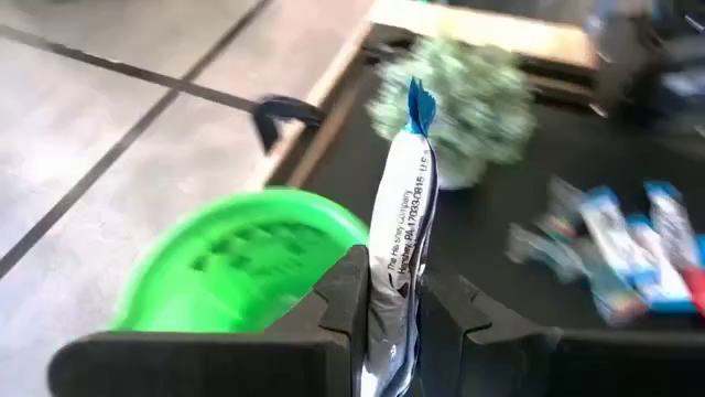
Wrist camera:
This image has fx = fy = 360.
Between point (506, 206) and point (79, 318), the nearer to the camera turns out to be point (506, 206).
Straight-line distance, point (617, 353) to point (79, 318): 163 centimeters.
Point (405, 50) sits 52 centimeters from the camera.
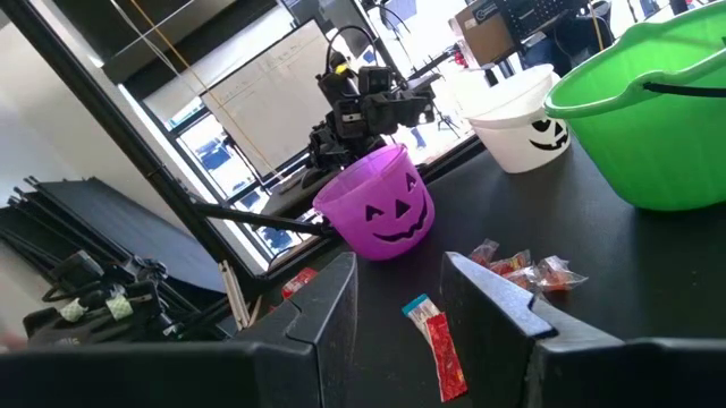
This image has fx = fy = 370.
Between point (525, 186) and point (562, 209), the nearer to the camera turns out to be point (562, 209).
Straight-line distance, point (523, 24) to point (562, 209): 221 centimeters.
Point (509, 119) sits 53 centimeters from the camera.
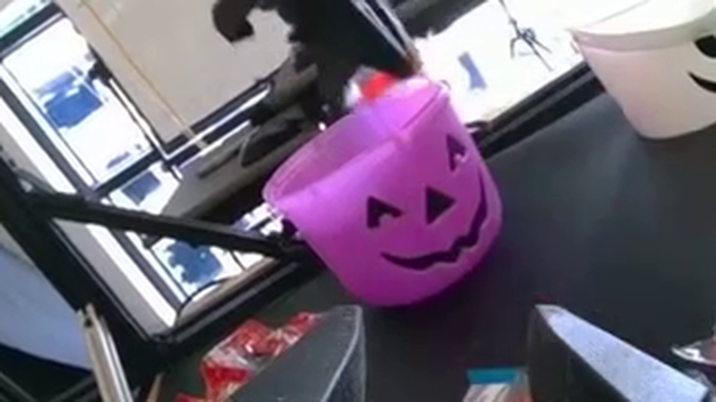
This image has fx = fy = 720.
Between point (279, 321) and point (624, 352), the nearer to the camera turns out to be point (624, 352).
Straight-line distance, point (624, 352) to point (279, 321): 66 centimeters.
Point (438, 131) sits 52 centimeters from the camera.
